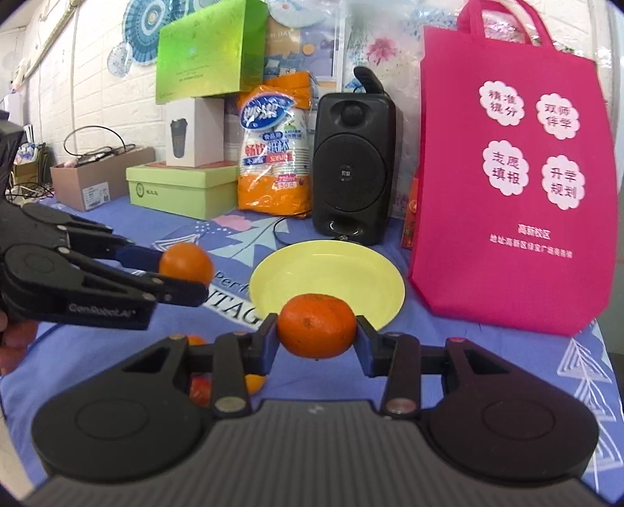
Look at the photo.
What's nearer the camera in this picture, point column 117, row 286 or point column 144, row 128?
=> point column 117, row 286
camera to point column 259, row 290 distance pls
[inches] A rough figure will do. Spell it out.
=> thirteen inches
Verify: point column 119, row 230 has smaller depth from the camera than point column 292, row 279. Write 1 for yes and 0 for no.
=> 0
